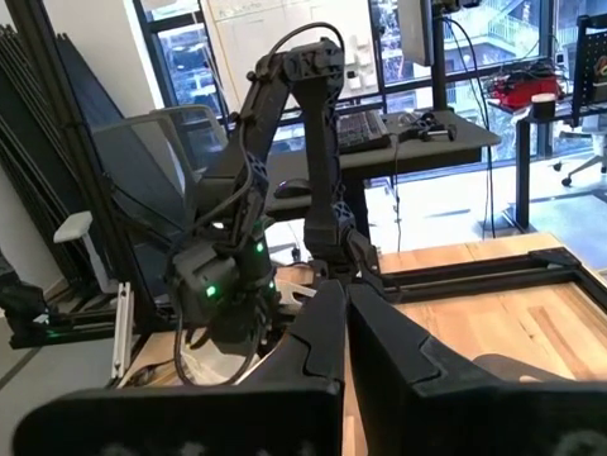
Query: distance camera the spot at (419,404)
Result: 6 cm.
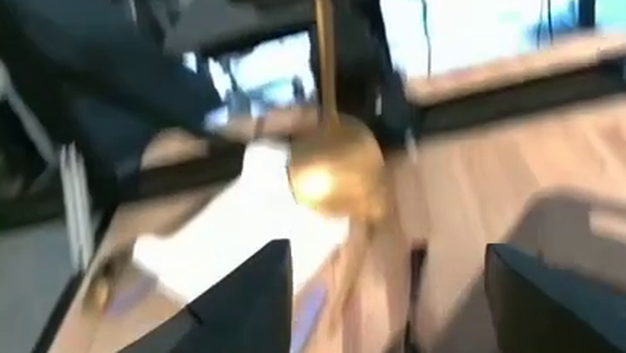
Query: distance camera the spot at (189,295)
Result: 51 cm.
